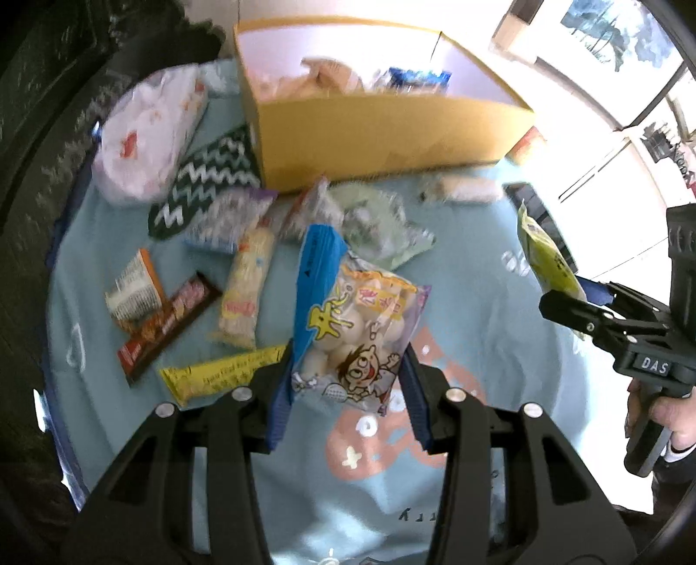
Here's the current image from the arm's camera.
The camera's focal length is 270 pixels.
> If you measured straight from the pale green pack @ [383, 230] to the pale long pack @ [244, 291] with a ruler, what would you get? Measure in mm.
124 mm.
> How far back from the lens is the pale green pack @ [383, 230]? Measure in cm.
22.2 cm.
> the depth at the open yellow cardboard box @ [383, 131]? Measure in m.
0.198 m.
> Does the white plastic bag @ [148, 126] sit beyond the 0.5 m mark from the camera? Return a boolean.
False
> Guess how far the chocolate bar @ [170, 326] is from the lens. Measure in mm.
181 mm.
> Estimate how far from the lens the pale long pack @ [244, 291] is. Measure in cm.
19.5 cm.
